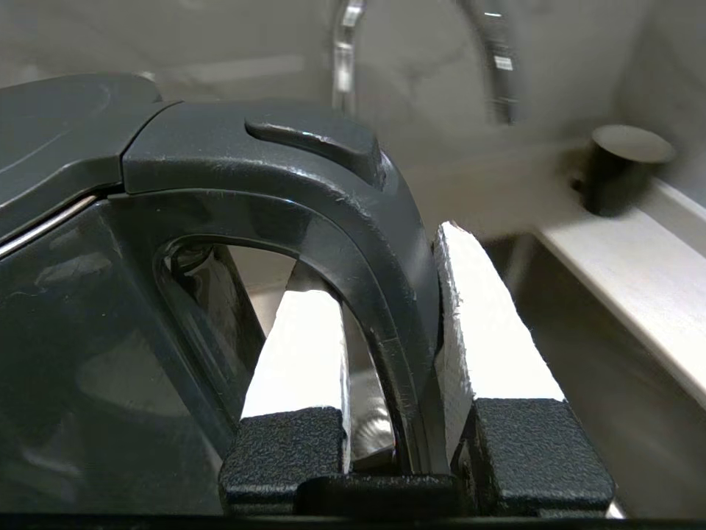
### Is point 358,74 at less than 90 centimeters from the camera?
Yes

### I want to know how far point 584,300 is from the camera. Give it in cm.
Roughly 57.6 centimeters.

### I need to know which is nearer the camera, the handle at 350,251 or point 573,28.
Going with the handle at 350,251.

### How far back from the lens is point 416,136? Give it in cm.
About 61.7 centimeters.

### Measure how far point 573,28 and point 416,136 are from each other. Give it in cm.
approx 22.9 centimeters

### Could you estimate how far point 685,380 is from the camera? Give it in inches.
18.5 inches from the camera.

